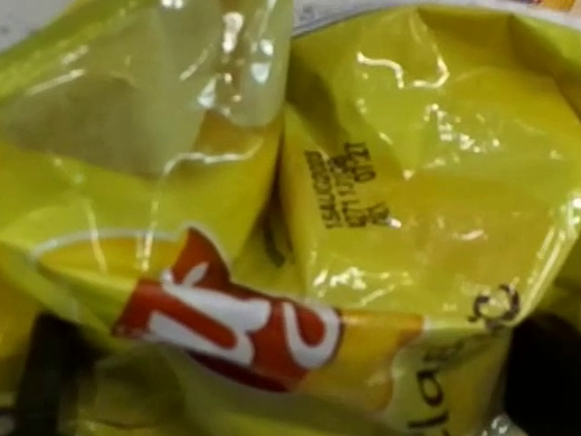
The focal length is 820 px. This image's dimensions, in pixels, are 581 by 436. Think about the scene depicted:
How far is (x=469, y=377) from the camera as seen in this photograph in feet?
0.467

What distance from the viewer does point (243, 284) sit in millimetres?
130

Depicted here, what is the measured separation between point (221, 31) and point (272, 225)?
32mm

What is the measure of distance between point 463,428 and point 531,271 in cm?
3.1

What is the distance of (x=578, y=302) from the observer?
15.5 centimetres

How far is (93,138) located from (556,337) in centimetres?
8.3

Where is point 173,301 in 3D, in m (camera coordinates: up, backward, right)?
(-0.013, -0.122, -0.018)

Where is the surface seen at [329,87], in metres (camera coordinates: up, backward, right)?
(0.022, -0.140, 0.006)

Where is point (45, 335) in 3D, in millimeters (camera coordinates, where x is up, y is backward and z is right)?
(-20, -134, -42)

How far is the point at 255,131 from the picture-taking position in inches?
5.18

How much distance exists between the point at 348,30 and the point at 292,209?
33mm

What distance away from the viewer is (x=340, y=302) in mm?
129

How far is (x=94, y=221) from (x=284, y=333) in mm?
34

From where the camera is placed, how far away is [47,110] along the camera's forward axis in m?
0.123

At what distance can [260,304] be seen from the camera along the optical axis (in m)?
0.124

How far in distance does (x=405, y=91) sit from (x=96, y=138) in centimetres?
5.2

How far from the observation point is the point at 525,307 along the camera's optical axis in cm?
13.5

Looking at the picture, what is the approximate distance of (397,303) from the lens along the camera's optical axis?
13.0cm
